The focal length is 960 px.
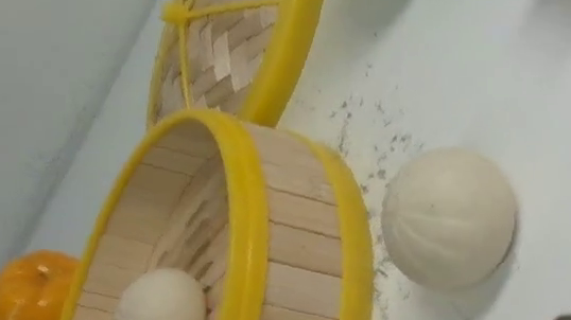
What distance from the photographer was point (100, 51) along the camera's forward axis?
856 millimetres

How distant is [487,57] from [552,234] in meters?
0.089

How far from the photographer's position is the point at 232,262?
381 millimetres

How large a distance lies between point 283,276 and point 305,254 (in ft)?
0.051

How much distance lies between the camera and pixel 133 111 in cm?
79.4

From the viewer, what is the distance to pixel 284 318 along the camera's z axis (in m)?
0.383

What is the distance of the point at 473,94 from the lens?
15.06 inches

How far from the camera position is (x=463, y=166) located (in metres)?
0.332

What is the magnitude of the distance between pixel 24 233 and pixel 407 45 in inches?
25.12

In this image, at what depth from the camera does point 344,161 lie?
457 millimetres

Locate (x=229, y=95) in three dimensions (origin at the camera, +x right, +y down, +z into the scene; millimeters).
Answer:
(-32, -37, 556)

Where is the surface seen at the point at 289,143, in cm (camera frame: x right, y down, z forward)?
(0.2, -0.8, 44.6)

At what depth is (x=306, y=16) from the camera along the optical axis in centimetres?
52.6

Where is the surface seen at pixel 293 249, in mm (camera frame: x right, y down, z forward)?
(3, 37, 394)

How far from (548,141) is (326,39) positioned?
19.8 cm

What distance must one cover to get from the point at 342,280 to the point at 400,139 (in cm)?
6.9

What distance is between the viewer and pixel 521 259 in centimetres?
33.3
